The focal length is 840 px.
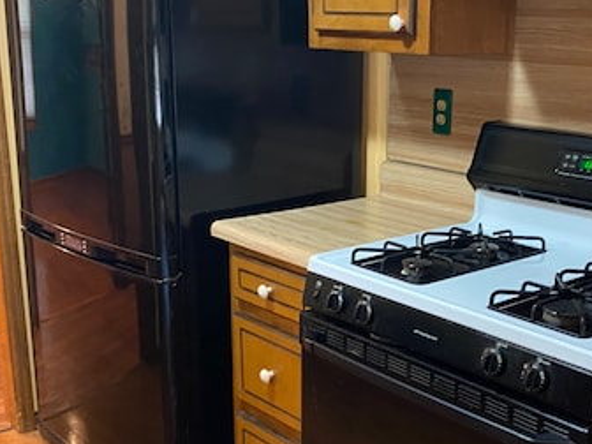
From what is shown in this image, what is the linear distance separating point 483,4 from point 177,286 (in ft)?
3.46

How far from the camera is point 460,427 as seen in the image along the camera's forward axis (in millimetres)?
1486

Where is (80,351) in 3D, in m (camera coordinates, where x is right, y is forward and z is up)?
(-0.63, 2.58, -0.39)

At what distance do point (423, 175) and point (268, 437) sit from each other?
83 centimetres

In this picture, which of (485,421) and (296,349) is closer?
(485,421)

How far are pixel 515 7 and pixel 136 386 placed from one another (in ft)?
4.68

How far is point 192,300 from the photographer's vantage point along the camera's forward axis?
229 centimetres

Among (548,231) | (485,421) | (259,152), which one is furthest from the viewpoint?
(259,152)

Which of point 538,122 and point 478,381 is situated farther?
point 538,122

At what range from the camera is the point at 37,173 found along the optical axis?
2607 mm

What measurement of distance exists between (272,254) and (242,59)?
556 mm

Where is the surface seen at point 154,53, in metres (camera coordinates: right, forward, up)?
(-0.34, 2.11, 0.40)

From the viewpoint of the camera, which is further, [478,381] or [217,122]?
[217,122]

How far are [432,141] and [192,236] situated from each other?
70 centimetres

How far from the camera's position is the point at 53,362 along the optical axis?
274 cm

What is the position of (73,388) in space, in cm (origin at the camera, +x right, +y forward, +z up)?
(-67, 265, -51)

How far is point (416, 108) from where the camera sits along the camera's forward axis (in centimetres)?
237

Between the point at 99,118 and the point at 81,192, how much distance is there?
0.24m

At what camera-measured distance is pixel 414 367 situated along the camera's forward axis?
1550 mm

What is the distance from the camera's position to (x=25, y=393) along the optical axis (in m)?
3.03

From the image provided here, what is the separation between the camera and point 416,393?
1547 mm

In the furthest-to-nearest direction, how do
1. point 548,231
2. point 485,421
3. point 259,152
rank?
1. point 259,152
2. point 548,231
3. point 485,421

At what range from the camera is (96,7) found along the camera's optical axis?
2.23 meters
